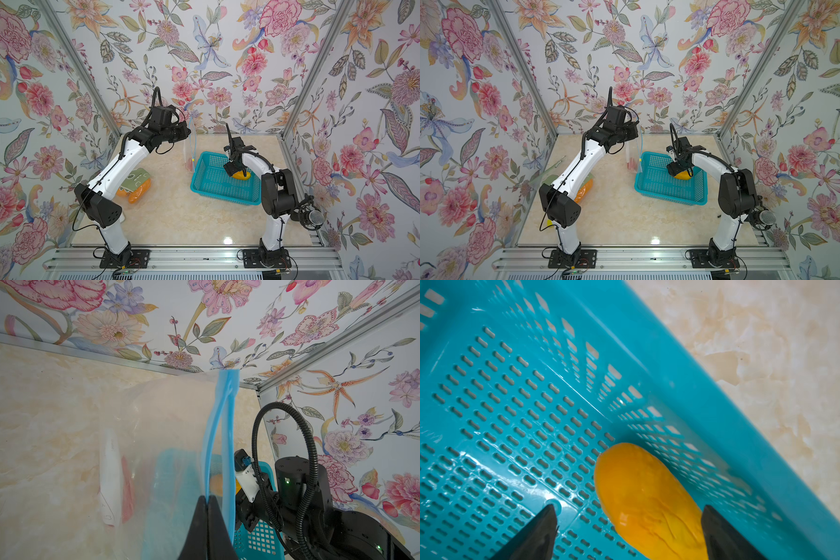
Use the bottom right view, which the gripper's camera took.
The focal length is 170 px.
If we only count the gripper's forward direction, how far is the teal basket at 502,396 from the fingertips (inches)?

2.6

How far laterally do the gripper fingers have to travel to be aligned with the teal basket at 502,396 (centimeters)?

10.6 to the left

